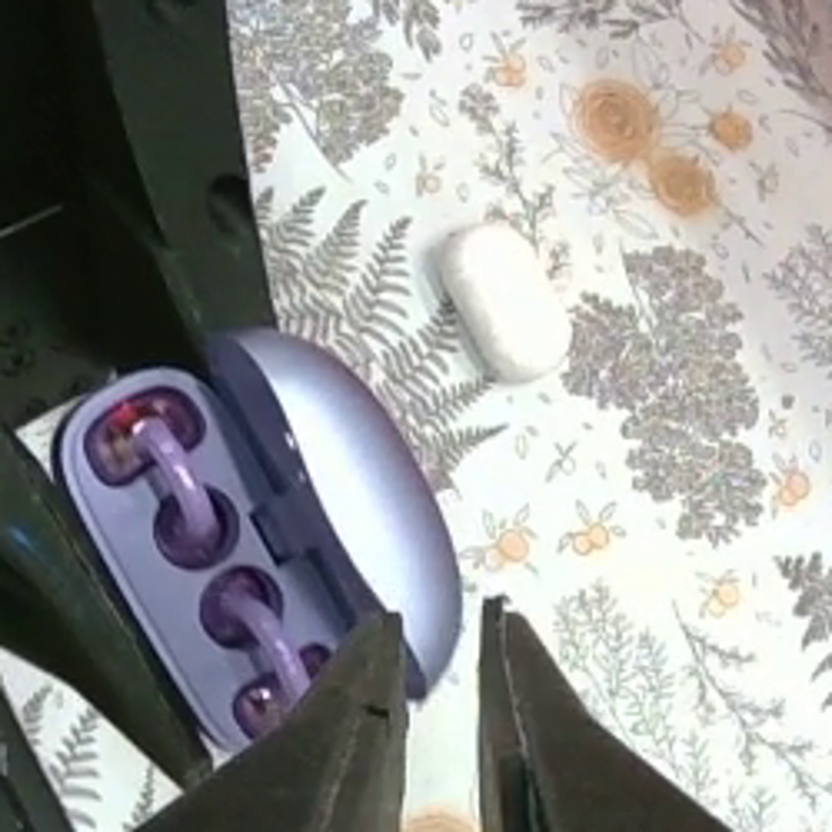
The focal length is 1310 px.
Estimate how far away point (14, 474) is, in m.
0.19
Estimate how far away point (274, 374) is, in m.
0.18
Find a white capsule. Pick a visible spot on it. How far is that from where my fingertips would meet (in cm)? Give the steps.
Where the fingertips would meet: at (441, 642), depth ≈ 14.9 cm
White capsule: at (494, 274), depth ≈ 52.5 cm
Forward = object depth − fingertip depth = 52.5 − 14.9 = 37.6 cm
Right of the fingertips ≈ 1.8 cm
Down from the fingertips ≈ -9.9 cm
Total distance = √(forward² + right² + down²) = √(37.6² + 1.8² + (-9.9)²) = 38.9 cm
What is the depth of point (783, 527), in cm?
55.9
